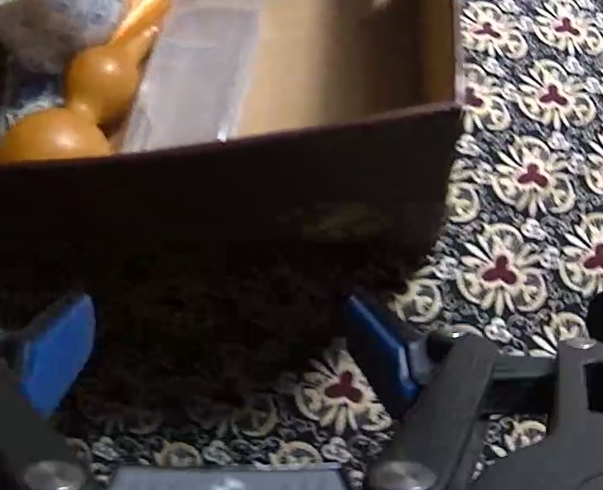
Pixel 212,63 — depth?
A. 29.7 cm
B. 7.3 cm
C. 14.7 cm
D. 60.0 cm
A.
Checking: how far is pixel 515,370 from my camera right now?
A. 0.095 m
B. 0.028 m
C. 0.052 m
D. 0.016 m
A.
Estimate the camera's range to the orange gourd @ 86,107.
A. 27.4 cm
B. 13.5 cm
A.
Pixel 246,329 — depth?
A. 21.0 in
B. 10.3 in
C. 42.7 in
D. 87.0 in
B.
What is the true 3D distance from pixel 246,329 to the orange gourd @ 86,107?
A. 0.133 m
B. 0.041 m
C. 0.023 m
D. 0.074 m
A.
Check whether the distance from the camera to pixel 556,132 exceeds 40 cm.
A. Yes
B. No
B.
